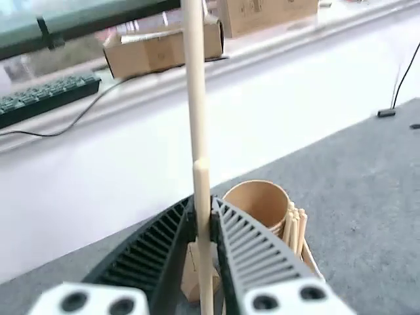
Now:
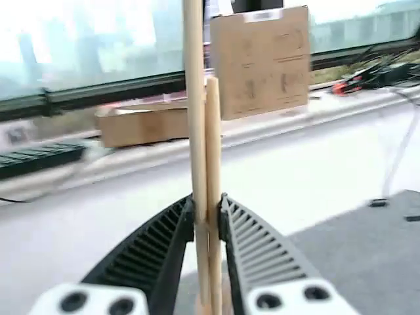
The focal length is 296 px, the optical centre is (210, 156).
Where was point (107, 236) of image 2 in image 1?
[130, 162]
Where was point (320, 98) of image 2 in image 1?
[330, 5]
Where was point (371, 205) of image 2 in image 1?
[378, 116]
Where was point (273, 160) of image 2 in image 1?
[282, 78]
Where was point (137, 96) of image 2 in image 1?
[136, 18]
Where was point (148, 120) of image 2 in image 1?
[154, 46]
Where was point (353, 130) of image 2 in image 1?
[364, 39]
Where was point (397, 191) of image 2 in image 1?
[406, 100]
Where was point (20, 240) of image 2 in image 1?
[53, 170]
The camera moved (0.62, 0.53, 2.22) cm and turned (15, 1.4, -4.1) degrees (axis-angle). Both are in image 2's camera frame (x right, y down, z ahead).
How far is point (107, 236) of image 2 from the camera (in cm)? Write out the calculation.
Same point in image 1: (130, 162)
Lens distortion: small
Without the rotation = (130, 162) rotated by (-15, -1.4, 4.1) degrees = (116, 236)
Disparity in x = 116 - 107 = 9 px, too small to triangulate
Estimated depth ≈ 48.1 cm
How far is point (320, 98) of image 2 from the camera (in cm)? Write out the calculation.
Same point in image 1: (330, 5)
Lens distortion: small
Without the rotation = (330, 5) rotated by (-15, -1.4, 4.1) degrees = (319, 101)
Disparity in y = 101 - 98 = 3 px, too small to triangulate
Estimated depth ≈ 66.1 cm
